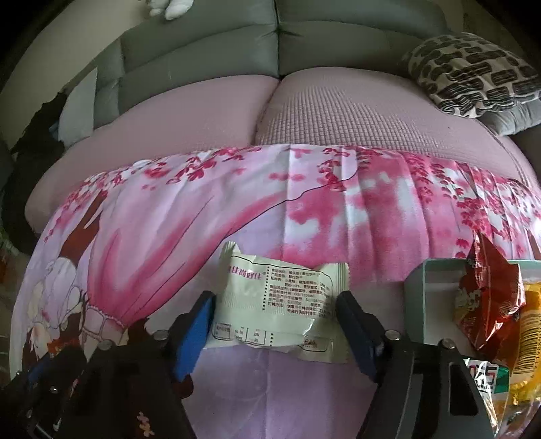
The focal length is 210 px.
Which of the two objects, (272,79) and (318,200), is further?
(272,79)

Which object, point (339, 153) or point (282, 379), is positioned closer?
point (282, 379)

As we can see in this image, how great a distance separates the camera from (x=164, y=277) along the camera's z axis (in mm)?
139

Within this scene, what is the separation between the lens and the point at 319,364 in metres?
0.10

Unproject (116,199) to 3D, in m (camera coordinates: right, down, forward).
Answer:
(-0.193, -0.048, 0.196)

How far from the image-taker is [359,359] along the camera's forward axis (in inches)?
2.90

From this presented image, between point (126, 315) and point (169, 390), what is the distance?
0.387 feet

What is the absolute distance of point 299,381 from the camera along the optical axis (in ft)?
0.31

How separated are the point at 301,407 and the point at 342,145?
10.11 inches

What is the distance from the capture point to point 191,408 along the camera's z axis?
0.09 meters

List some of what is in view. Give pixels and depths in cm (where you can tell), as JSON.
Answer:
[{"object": "white pillow-shaped snack packet", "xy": [281, 307], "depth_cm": 10.3}, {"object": "pale grey-green open box", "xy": [436, 290], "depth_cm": 10.6}, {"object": "crinkled red foil snack bag", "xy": [487, 304]}, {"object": "yellow packet", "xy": [531, 324]}]

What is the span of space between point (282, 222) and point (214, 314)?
81 mm

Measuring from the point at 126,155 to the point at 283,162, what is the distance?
319 millimetres

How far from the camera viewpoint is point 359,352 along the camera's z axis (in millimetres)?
75

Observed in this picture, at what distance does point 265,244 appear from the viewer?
0.472 feet

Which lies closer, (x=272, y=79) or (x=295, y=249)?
(x=295, y=249)

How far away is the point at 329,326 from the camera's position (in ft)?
0.34

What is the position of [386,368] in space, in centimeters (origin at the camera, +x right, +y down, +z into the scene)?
(3.9, 4.6, 5.5)
